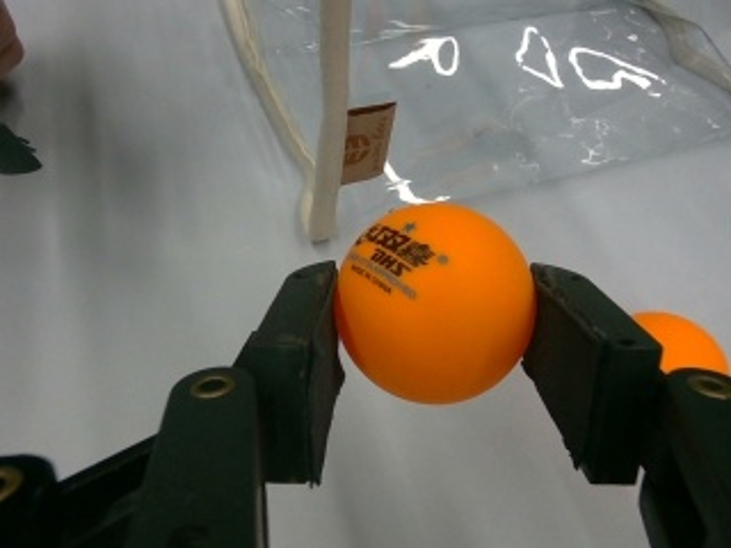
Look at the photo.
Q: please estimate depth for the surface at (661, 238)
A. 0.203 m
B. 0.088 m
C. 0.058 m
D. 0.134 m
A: A. 0.203 m
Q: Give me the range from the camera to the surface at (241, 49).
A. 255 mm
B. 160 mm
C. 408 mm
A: A. 255 mm
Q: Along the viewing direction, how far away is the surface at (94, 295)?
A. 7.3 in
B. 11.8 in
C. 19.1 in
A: A. 7.3 in
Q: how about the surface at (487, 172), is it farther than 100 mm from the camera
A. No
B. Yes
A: B. Yes
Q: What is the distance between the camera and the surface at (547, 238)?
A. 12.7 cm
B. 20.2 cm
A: B. 20.2 cm
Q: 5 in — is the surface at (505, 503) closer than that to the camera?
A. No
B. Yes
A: A. No
